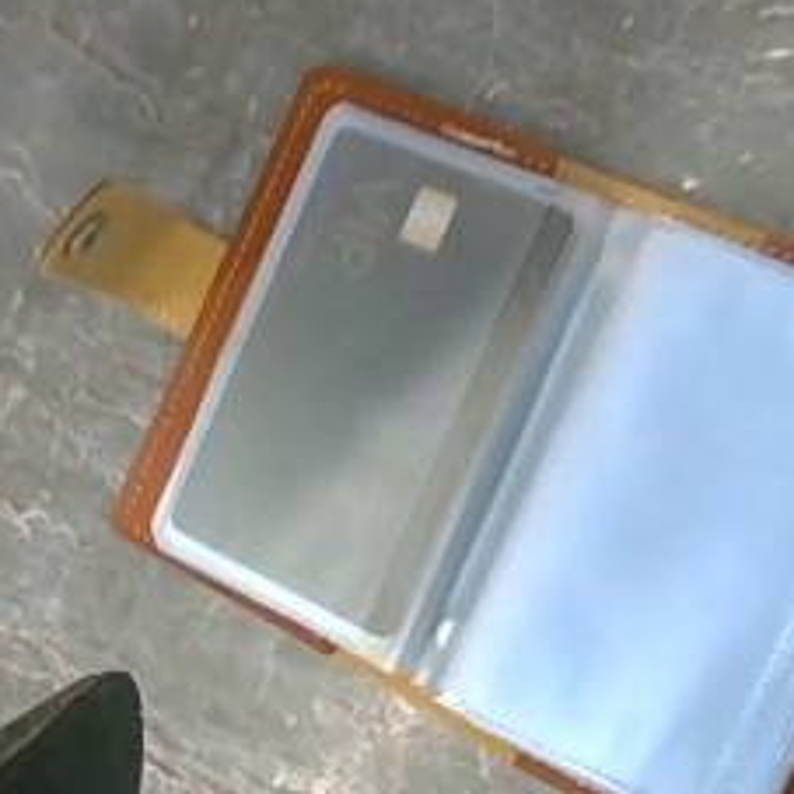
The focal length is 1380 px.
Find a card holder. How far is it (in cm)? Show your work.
Pixel: (634, 480)
Opposite edges: (452, 718), (703, 215)
Apparent size = √((703 − 452)² + (718 − 215)²) = 562 px
Actual size ≈ 10.0 cm
Distance from the camera = focal length × actual size / apparent size = 1380 × 10.0 / 562 = 24.6 cm
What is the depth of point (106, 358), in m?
0.291
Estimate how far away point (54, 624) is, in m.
0.292
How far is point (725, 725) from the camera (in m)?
0.232
